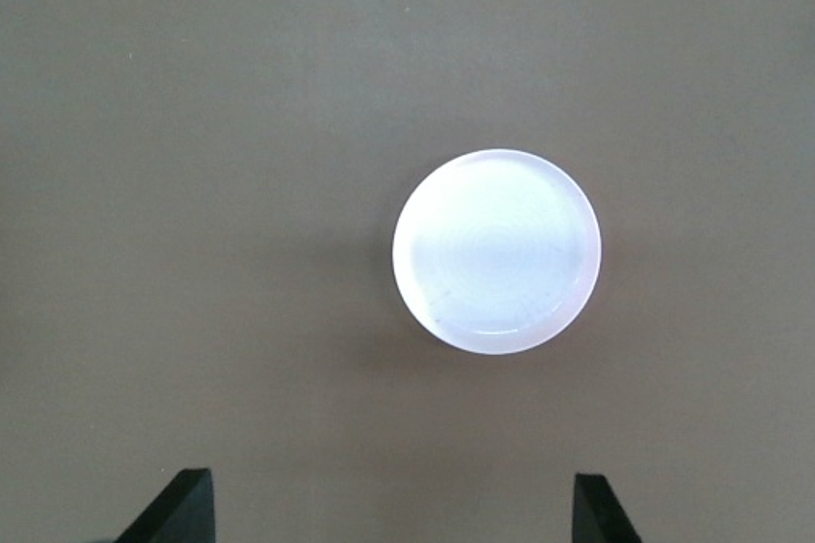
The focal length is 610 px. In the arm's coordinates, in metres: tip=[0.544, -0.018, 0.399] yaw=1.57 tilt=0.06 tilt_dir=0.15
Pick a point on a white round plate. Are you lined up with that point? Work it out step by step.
White round plate: pixel (496, 252)
Going straight down, the gripper lands at: (419, 255)
Offset right in the image ~ 0.070 m
Offset up in the image ~ 0.001 m
Image right, in the arm's axes = (cos(yaw), sin(yaw)) = (cos(1.57), sin(1.57)) = (0.001, 1.000)
Image up, in the arm's axes = (-sin(yaw), cos(yaw)) = (-1.000, 0.001)
Move = offset right * image right + offset up * image up = 0.070 * (0.001, 1.000) + 0.001 * (-1.000, 0.001) = (-0.001, 0.070) m
New position = tip + move = (0.544, -0.018) + (-0.001, 0.070) = (0.543, 0.052) m
Length of the move = sqrt((-0.001)**2 + 0.070**2) = 0.070 m
Lined up (within 0.02 m)? 0.070 >= 0.02, so no
